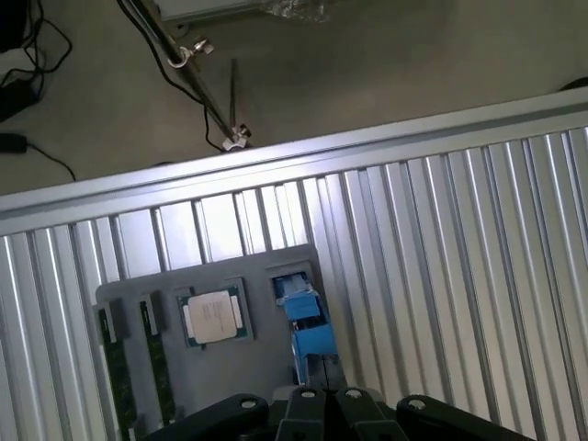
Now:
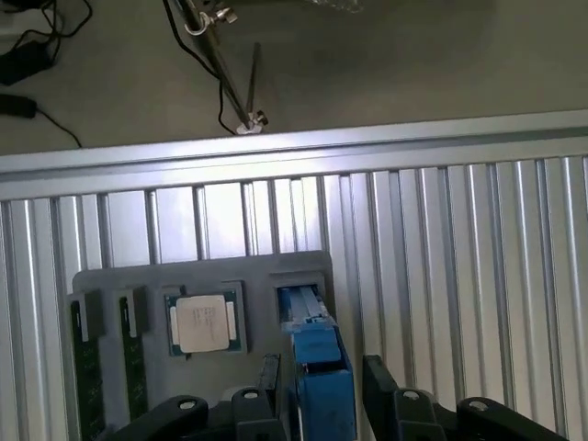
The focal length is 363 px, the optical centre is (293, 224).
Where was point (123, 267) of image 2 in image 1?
[138, 277]
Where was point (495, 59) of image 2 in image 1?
[460, 51]
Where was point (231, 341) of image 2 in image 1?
[238, 329]
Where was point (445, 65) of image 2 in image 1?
[413, 62]
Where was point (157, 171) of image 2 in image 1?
[158, 191]
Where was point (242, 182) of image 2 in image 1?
[233, 192]
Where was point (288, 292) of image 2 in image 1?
[281, 281]
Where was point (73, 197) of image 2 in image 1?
[88, 222]
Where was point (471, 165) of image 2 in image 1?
[428, 157]
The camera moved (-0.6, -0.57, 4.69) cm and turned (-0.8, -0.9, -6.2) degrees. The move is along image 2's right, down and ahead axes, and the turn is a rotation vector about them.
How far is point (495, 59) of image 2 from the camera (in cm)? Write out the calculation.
Match in image 1: (460, 51)
Lens distortion: small
Without the rotation = (460, 51) rotated by (0.8, 0.9, 6.2) degrees = (486, 63)
Disparity in x = 486 − 495 = -9 px, too small to triangulate
Depth ≈ 115.6 cm
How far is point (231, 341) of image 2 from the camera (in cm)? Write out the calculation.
Match in image 1: (238, 329)
Lens distortion: small
Without the rotation = (238, 329) rotated by (0.8, 0.9, 6.2) degrees = (233, 317)
Disparity in y = 317 − 341 = -24 px
Pixels from centre = 317 − 224 = 93 px
Depth = (focal length × move down − pixels from centre × move ahead) / disparity = (363 × (-0.57) − 93 × 4.69) / (-24) = (-206.91 − 436.17) / (-24) = -643.08 / (-24) = 26.8 cm
